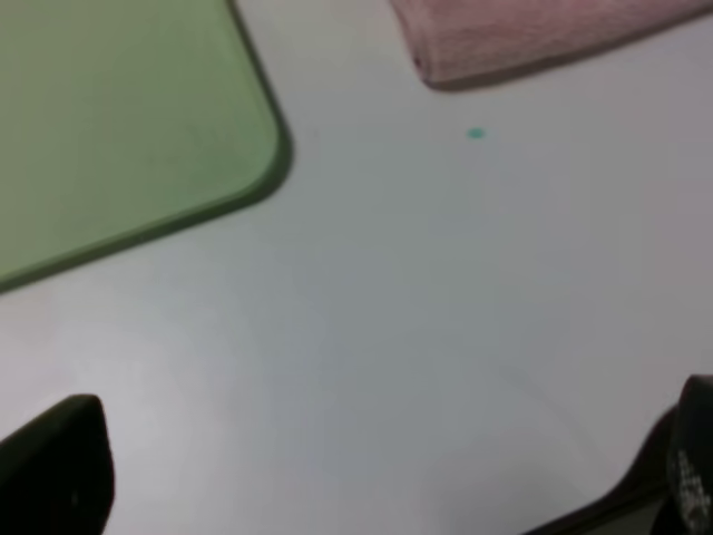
Question: Given the gripper's current pointing direction, how far ahead of the fingertips is the towel at (459, 39)? Answer in millimetres.
Answer: ~264 mm

Question: Looking at this wrist-camera photo, should the end effector go up or down to be pointed right at the towel at (459, 39)?
Answer: up

Question: In order to align with the towel at (459, 39), should the arm translate left or right?
Answer: right

